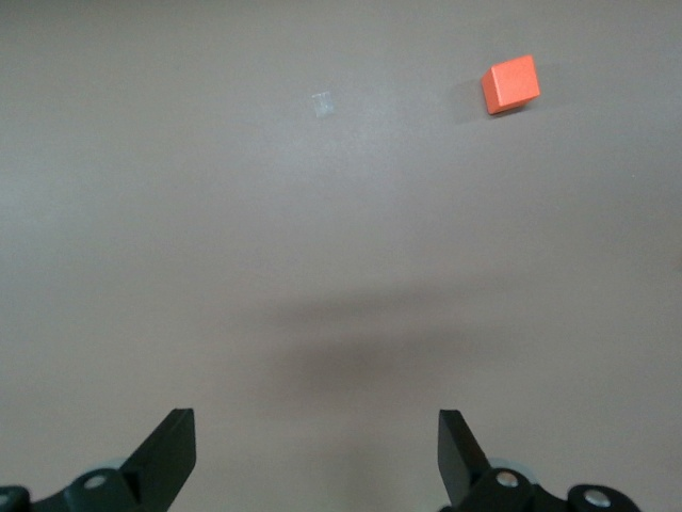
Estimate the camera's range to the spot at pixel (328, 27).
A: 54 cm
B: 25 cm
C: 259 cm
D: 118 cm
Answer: A
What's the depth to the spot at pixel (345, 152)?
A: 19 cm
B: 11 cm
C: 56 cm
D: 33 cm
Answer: C
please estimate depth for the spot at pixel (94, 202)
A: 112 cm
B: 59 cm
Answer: B
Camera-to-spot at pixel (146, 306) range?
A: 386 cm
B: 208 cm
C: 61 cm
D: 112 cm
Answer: C
